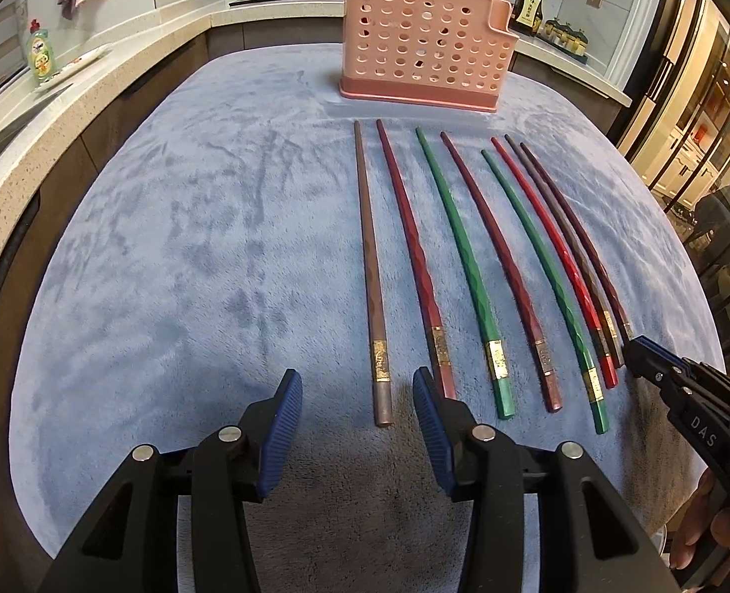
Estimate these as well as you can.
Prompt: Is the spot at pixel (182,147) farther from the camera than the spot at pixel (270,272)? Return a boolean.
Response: True

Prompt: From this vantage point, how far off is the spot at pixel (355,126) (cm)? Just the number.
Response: 23.8

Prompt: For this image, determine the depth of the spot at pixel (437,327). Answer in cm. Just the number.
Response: 14.9

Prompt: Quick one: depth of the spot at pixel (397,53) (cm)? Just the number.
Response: 22.8

